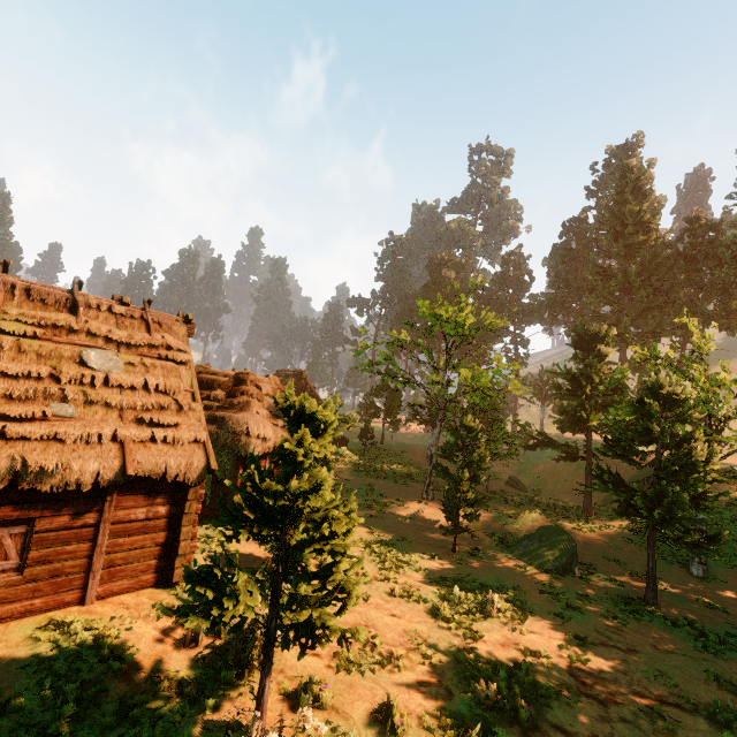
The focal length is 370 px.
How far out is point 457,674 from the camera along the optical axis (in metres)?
8.89

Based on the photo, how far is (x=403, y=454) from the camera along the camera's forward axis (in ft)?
123

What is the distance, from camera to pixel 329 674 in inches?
329

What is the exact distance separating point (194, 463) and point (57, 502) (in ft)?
9.73

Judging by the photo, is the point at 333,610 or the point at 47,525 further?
the point at 333,610

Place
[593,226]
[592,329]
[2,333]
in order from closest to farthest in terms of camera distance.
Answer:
[2,333], [592,329], [593,226]

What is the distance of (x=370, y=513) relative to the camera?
21031 mm

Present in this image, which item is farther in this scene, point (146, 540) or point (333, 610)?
point (333, 610)

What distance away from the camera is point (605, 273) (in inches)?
1702

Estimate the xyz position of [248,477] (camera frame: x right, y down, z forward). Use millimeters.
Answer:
(-1999, 1808, 6121)

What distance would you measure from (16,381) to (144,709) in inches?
302

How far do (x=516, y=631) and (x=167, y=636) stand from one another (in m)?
9.60

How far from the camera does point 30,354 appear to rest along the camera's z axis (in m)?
9.40

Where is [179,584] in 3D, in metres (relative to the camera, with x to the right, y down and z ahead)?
(-5.36, 6.11, 10.43)

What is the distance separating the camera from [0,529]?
7.96 meters

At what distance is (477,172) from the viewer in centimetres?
7625

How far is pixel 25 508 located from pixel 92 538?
1.63 metres

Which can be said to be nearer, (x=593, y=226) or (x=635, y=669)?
(x=635, y=669)

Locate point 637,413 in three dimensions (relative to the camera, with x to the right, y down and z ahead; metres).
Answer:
(10.61, 1.79, 14.54)

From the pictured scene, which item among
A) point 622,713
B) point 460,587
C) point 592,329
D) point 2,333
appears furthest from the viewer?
point 592,329

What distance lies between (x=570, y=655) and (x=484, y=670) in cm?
291

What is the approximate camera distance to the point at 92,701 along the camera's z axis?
264 inches

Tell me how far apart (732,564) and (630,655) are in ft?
42.7
